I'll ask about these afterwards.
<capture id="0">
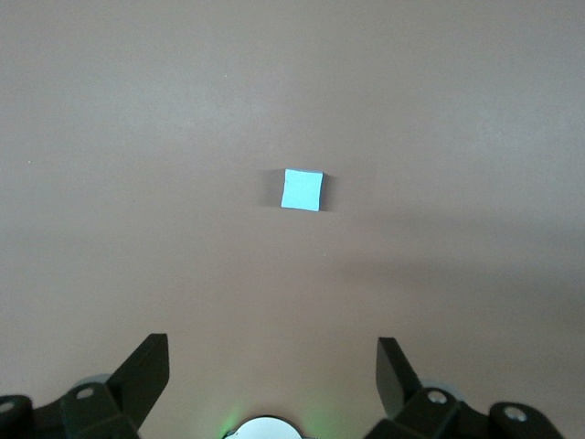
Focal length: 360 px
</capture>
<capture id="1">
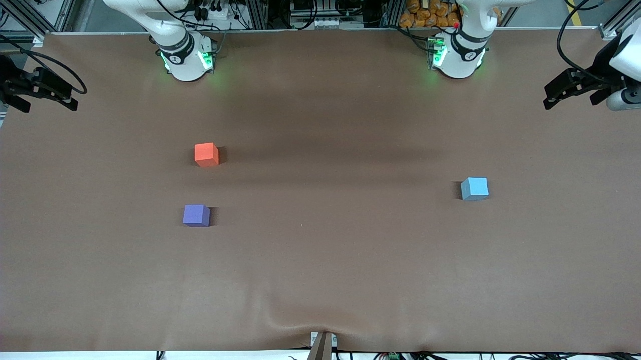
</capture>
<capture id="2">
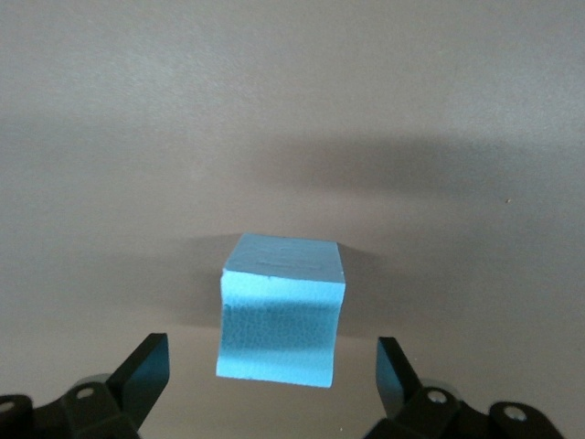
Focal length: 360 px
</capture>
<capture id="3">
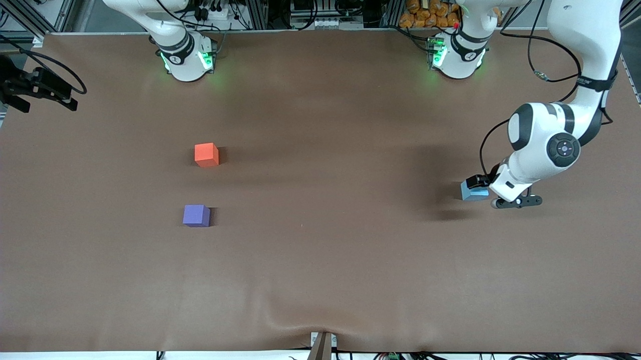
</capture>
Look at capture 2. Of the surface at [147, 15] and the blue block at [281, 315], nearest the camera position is the blue block at [281, 315].
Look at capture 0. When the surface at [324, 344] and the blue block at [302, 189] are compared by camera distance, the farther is the surface at [324, 344].
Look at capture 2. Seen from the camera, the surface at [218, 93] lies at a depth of 199mm.
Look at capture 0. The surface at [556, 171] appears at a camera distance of 592mm.
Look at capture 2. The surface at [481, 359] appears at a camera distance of 239mm.
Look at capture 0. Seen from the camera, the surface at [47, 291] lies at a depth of 666mm.
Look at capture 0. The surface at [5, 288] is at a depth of 668mm.
